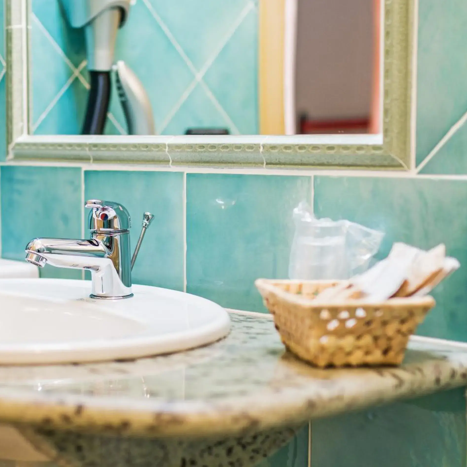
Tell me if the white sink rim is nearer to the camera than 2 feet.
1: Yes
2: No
2: No
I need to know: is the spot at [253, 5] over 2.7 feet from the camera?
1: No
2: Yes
2: Yes
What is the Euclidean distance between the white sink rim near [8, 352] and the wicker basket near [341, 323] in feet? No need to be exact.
1 foot
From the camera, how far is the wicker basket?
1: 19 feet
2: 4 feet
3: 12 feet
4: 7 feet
2: 4 feet
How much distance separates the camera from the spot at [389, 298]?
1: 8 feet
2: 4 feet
2: 4 feet
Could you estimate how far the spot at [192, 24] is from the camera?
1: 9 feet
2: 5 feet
2: 5 feet
